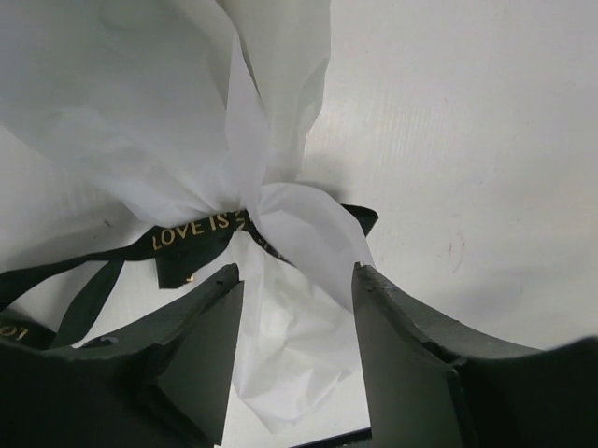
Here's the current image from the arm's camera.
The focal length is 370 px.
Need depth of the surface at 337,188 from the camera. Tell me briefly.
About 29.2 centimetres from the camera.

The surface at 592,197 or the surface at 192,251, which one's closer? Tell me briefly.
The surface at 192,251, by the look of it.

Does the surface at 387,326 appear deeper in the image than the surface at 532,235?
no

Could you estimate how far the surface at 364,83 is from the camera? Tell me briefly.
26.4 centimetres or so.

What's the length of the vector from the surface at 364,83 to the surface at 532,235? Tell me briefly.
Estimated: 26.4 centimetres.

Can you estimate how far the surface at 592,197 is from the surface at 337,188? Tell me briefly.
It's about 31.2 centimetres.

